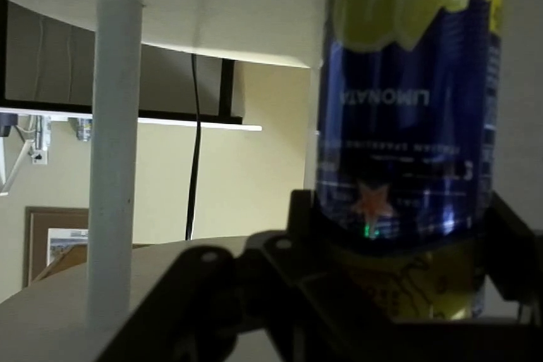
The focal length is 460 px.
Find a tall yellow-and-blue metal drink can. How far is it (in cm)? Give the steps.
Pixel: (409, 93)
Edges: (318, 119), (496, 129)
Size in pixels = √((496 - 318)² + (129 - 119)²) = 178 px
True size ≈ 5.4 cm
Depth = focal length × true size / size in pixels = 460 × 5.4 / 178 = 14.0 cm
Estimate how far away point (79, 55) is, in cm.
229.9
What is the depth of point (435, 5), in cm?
12.8
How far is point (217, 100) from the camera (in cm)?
212.7
